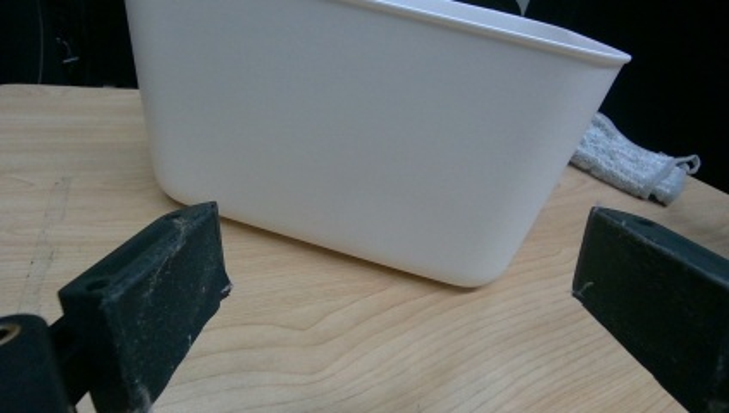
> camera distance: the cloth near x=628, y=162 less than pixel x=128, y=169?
No.
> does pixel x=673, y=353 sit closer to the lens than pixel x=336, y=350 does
Yes.
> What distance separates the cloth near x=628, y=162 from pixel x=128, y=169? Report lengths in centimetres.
I'd say 52.6 cm.
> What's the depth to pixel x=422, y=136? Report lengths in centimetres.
18.6 cm.
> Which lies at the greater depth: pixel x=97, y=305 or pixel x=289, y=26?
Pixel x=289, y=26 is further away.
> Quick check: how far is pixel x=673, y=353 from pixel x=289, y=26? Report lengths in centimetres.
The distance is about 17.7 cm.
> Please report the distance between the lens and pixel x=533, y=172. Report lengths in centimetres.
18.7 cm from the camera.
